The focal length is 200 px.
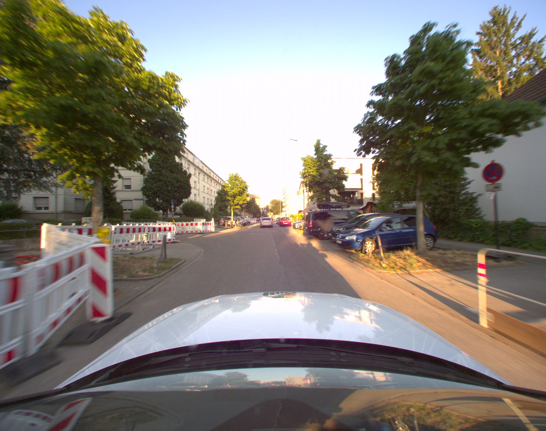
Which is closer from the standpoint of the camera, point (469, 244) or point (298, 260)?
point (298, 260)

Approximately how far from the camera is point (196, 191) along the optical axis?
161 feet

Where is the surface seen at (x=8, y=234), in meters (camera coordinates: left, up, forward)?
(10.29, -0.76, 7.83)

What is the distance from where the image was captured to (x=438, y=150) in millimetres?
6088

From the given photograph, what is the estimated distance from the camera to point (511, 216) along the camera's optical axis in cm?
979

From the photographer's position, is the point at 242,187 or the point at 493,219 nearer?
the point at 493,219

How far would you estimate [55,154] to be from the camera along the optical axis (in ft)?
18.7

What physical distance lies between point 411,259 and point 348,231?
2980 mm

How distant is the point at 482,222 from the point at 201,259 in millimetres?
12386

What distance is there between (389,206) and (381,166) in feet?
37.4

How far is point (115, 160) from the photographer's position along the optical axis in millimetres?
5945

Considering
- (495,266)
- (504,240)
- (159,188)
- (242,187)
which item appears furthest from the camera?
(242,187)

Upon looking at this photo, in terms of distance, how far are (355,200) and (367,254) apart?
34.0m

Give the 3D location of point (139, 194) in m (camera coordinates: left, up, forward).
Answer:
(19.22, 2.77, 28.69)

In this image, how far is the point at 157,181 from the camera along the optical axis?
24616 mm

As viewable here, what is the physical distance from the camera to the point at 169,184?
24.3 m

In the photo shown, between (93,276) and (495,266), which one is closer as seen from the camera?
(93,276)

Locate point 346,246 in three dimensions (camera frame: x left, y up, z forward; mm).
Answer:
(-2852, -1288, 8362)

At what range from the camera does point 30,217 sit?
23.6 m

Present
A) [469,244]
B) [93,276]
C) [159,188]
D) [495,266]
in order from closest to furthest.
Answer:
[93,276] → [495,266] → [469,244] → [159,188]

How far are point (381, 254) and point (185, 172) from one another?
2665 centimetres

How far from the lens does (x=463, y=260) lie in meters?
6.17

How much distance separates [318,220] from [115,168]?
10.4 metres
